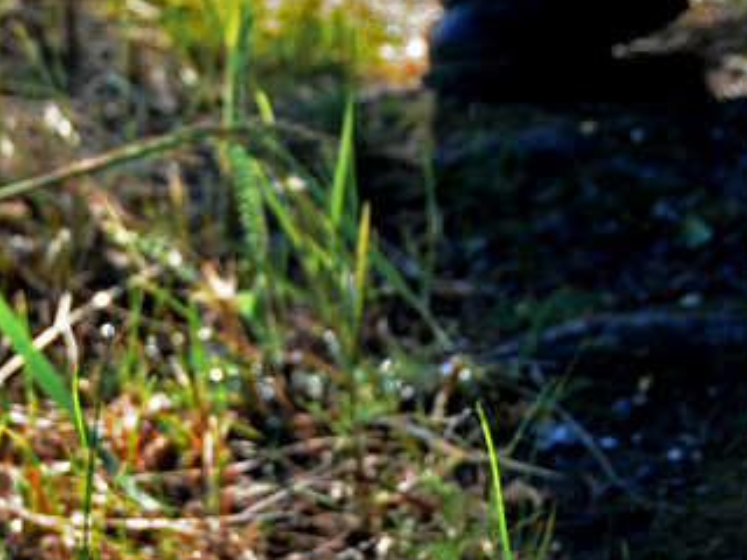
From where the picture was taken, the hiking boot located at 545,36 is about 76.4 in away.
